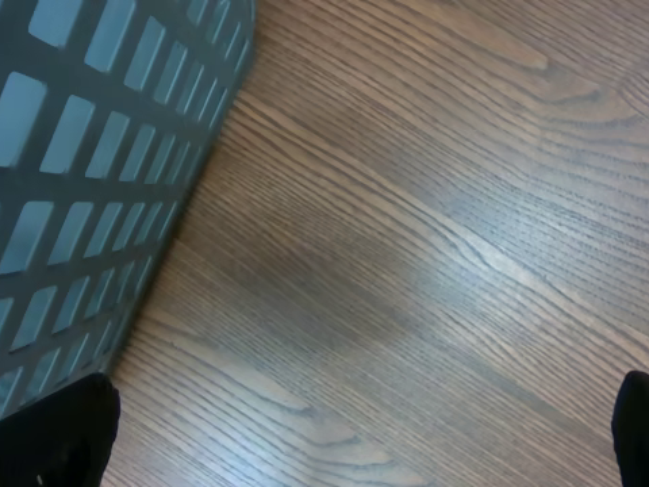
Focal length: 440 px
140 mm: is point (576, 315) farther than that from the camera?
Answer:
yes
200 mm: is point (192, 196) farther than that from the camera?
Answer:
yes
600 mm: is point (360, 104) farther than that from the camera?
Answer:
no
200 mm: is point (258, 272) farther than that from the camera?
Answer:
yes
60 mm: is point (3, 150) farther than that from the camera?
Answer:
yes
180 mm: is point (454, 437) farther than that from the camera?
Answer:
yes
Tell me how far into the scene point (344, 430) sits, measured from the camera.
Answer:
roughly 307 mm
